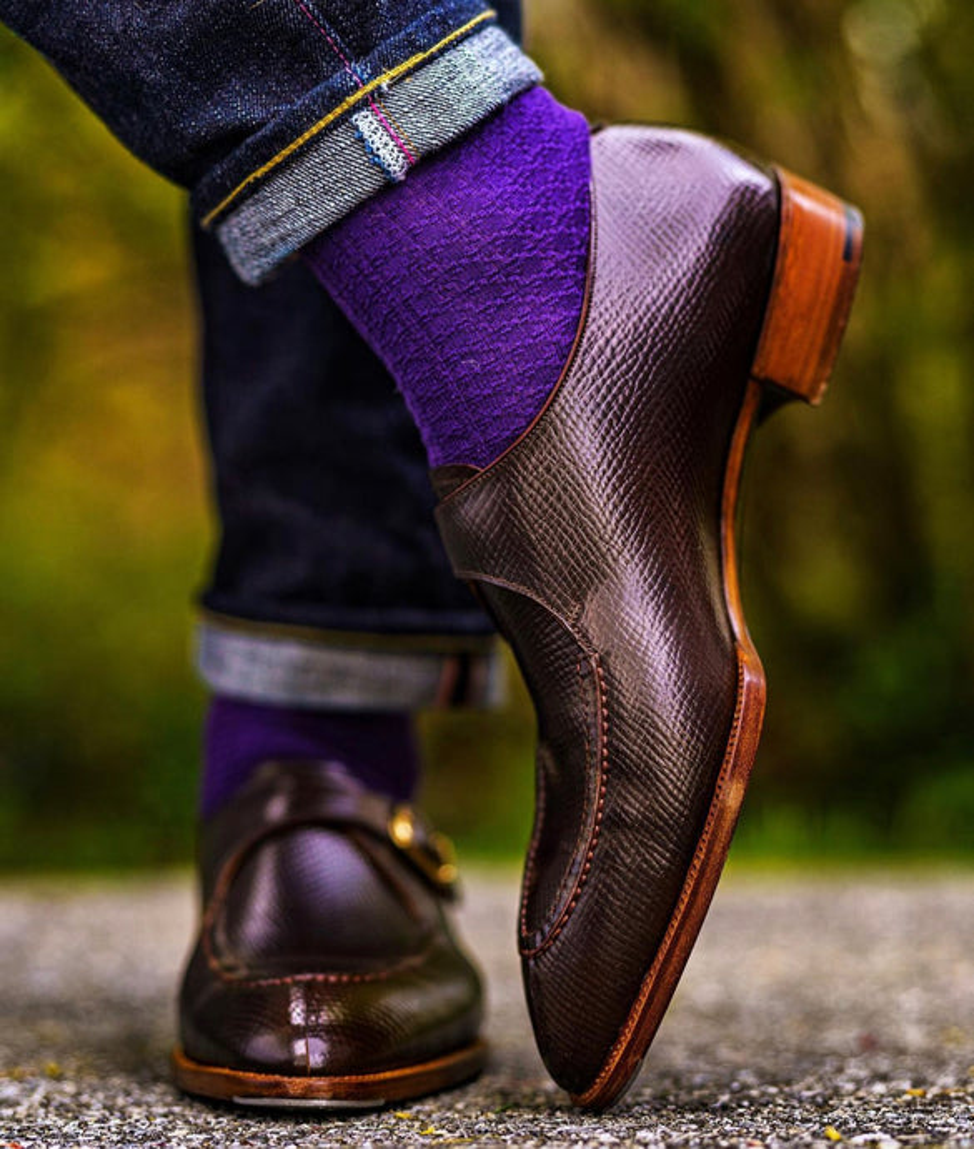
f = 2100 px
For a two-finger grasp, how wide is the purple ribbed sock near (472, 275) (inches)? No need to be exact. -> About 3 inches.
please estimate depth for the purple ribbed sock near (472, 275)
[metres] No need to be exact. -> About 0.59 metres.
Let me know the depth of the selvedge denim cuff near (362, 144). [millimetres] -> About 571 millimetres.
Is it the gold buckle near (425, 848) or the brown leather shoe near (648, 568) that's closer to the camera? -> The brown leather shoe.
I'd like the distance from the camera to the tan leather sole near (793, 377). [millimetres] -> About 610 millimetres.
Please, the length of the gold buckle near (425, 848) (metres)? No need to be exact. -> About 0.03 metres.
